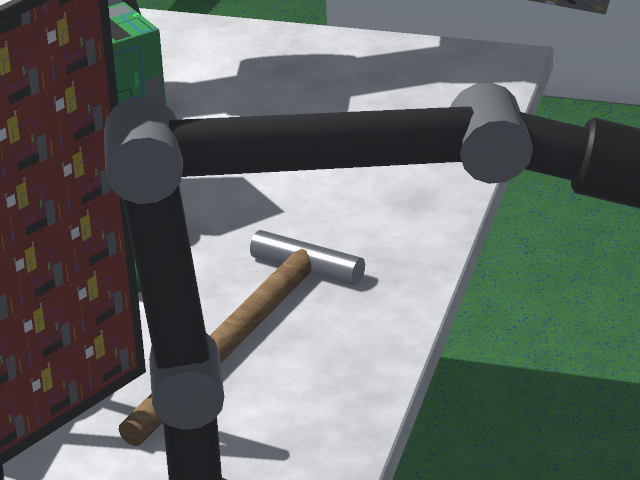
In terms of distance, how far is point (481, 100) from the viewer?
1593 mm

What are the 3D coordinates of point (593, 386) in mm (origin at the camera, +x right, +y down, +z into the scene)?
(367, 196, 2877)

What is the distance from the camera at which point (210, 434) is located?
164.5 centimetres

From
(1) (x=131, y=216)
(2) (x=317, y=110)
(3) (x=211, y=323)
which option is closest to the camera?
(1) (x=131, y=216)

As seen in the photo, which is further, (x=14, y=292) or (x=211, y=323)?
(x=211, y=323)

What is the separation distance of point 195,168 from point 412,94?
81.5 centimetres

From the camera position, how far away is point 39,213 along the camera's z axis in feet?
5.12

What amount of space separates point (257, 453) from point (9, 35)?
1.577 ft

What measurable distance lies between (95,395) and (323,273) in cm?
38.0

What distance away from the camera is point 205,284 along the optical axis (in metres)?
2.01

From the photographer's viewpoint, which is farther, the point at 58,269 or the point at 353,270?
the point at 353,270

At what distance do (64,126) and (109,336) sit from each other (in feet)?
0.65

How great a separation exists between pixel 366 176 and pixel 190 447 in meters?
0.59

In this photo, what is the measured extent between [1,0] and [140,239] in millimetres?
1062

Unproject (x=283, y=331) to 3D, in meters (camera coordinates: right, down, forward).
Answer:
(-0.033, 0.083, 1.944)

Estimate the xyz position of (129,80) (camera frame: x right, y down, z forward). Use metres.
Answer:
(-0.180, -0.151, 2.027)

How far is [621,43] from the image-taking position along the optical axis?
3453 mm

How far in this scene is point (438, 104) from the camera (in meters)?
2.28

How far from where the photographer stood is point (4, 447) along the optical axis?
1619mm

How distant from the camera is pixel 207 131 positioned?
1.52 metres

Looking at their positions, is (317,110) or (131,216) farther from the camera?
(317,110)

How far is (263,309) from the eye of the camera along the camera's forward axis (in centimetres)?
194.1

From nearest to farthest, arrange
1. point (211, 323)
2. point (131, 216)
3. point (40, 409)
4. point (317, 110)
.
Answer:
point (131, 216), point (40, 409), point (211, 323), point (317, 110)
